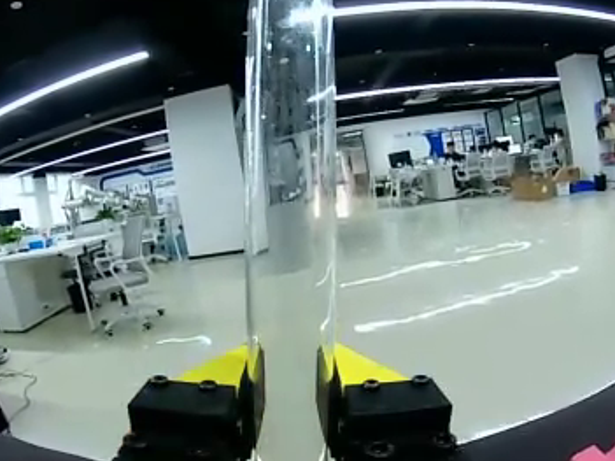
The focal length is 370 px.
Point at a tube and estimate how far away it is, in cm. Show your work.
Position in the image: (291, 69)
Edge pixels: (247, 250), (333, 250)
Span in pixels = 333 - 247 = 86 px
Real span ≈ 2.1 cm
Distance = focal length × real span / span in pixels = 370 × 2.1 / 86 = 9.0 cm
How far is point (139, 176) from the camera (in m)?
5.19
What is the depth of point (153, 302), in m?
3.33
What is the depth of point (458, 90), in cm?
517.0
